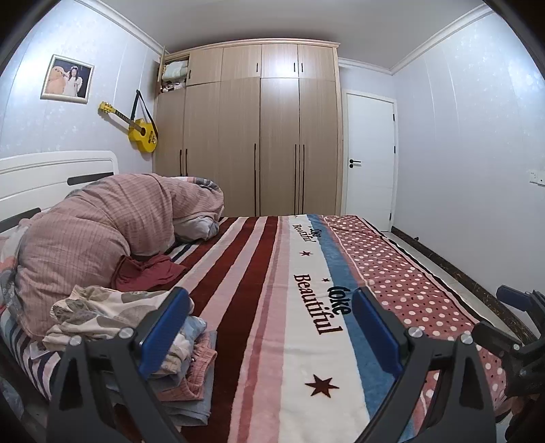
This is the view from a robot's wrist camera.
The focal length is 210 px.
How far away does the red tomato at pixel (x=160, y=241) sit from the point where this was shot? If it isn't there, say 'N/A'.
N/A
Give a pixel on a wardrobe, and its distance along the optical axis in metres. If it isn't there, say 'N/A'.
(x=273, y=136), 2.03m
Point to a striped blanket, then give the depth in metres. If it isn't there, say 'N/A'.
(x=259, y=273), 0.70m
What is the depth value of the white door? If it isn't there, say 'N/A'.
2.58m
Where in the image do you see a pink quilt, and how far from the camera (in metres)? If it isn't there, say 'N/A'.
(x=102, y=232), 0.47m
